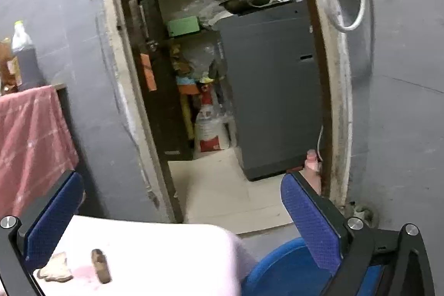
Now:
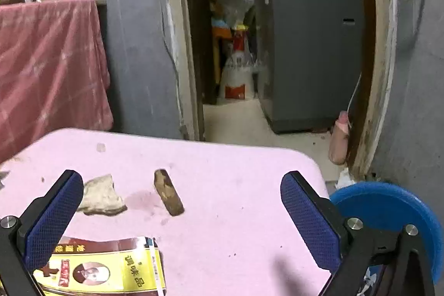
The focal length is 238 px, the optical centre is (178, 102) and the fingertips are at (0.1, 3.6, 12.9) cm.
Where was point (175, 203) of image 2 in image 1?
[104, 275]
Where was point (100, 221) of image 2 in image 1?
[53, 286]
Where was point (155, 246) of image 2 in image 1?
out of view
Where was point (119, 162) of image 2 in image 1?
[72, 241]
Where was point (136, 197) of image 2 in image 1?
[80, 269]
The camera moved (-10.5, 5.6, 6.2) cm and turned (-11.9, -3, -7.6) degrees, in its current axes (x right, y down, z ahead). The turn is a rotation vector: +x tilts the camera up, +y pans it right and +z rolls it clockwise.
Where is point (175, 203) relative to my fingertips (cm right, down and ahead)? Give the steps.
Match in image 1: (104, 275)
Lens distortion: too large to triangulate
Depth by eye ≈ 21.6 cm
Right of the camera ≈ -0.3 cm
Down from the camera ≈ 9.7 cm
From the fingertips = (right, down, depth) − fingertips = (-0.3, 9.7, 21.6) − (0.1, 3.6, 12.9) = (-0.4, 6.1, 8.7) cm
If I closed now, would that point be between the fingertips? no
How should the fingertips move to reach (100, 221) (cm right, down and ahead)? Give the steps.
Match in image 1: (53, 286)
Lens distortion: too large to triangulate
Depth by eye ≈ 20.8 cm
Right of the camera ≈ -7.8 cm
Down from the camera ≈ 11.9 cm
From the fingertips = (right, down, depth) − fingertips = (-7.8, 11.9, 20.8) − (0.1, 3.6, 12.9) = (-7.9, 8.3, 7.9) cm
If I closed now, would that point be between the fingertips? no
